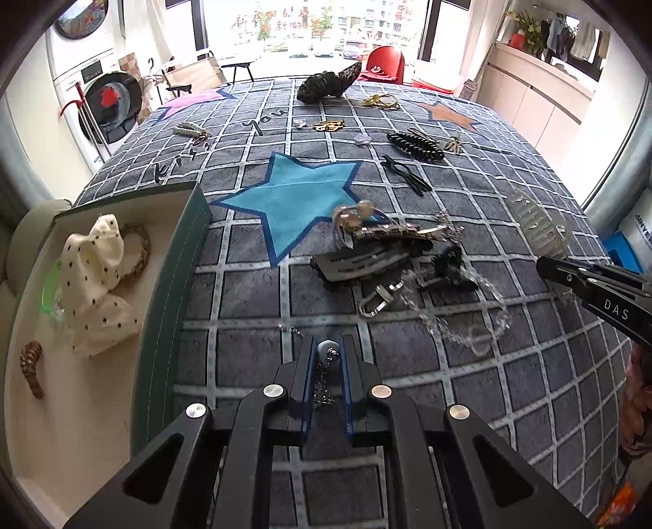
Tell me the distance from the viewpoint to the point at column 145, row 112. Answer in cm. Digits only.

117.7

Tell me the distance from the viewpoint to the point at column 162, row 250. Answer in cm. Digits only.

15.4

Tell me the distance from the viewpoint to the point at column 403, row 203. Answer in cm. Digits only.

19.0

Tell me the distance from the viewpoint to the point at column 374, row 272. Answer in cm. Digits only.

14.6

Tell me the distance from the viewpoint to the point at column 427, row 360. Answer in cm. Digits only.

12.7

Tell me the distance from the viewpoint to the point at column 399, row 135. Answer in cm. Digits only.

24.4

